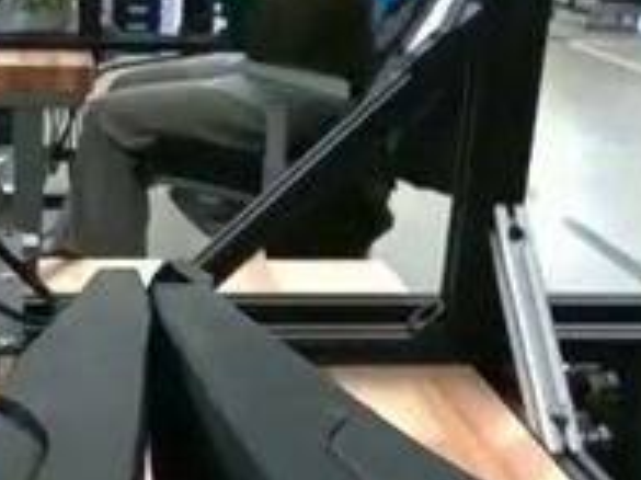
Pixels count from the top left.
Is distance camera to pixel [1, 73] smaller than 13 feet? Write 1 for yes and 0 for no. 1
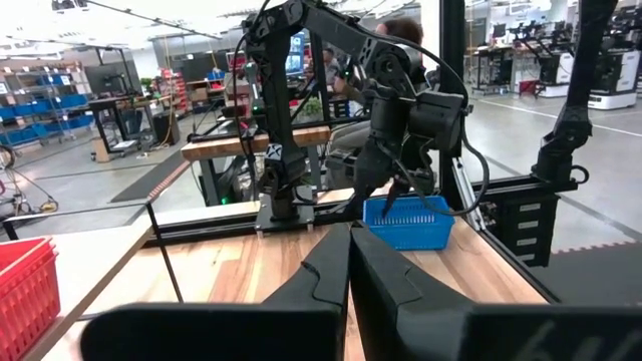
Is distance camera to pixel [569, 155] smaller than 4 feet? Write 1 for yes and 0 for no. 1
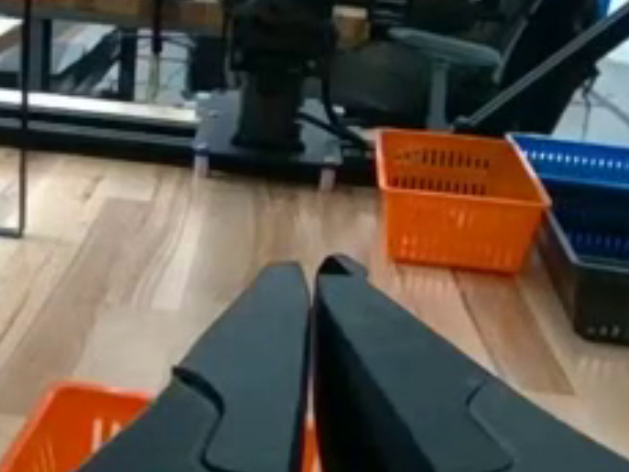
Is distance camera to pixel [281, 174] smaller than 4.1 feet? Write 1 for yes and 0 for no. 1
